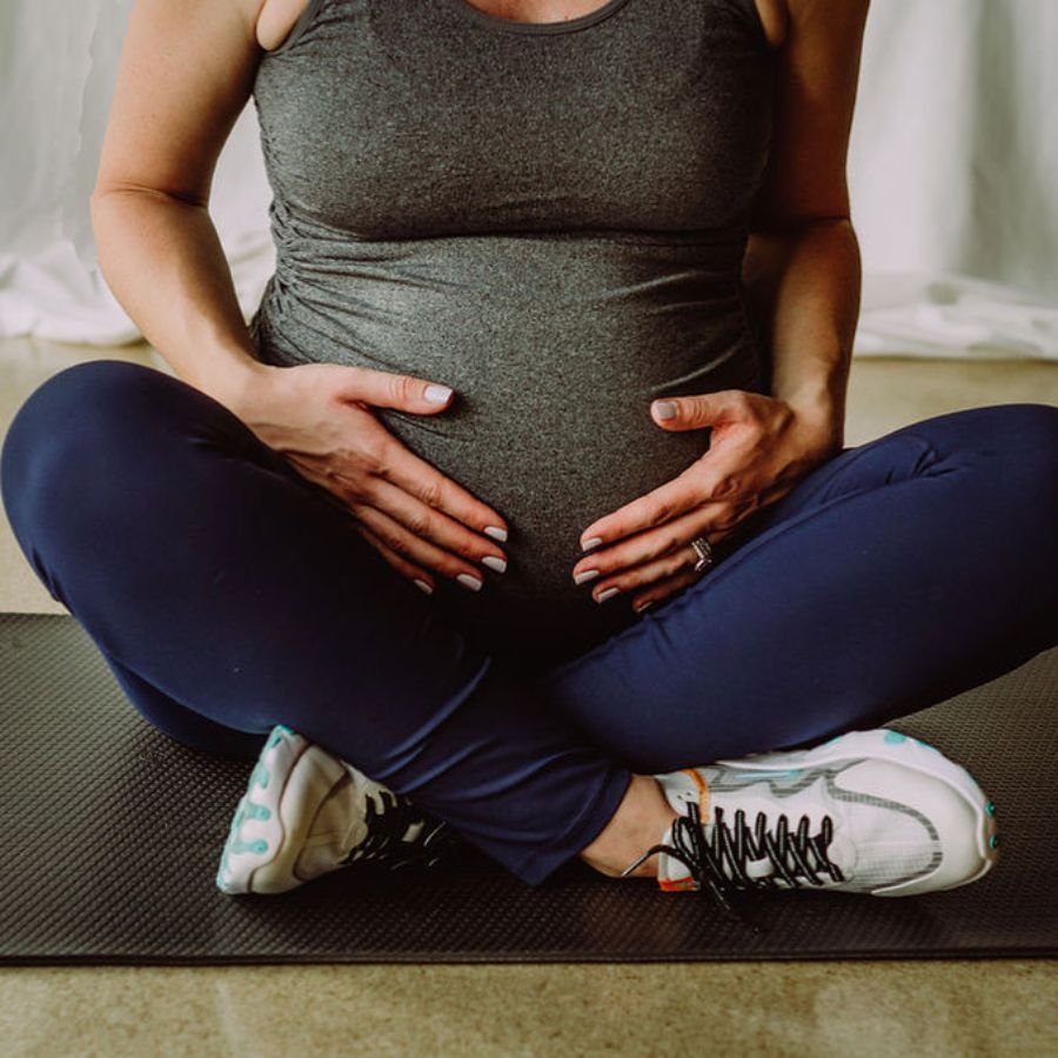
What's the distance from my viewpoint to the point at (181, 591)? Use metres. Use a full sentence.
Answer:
Seen from the camera, the point at (181, 591) lies at a depth of 1.321m.
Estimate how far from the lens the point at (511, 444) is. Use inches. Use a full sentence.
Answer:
From the viewpoint of this photo, the point at (511, 444) is 55.0in away.
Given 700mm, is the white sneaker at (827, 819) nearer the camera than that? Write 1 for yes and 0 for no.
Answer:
0
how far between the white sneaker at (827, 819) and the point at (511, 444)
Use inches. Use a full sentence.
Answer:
In the real scene, the white sneaker at (827, 819) and the point at (511, 444) are separated by 12.3in, point to point.
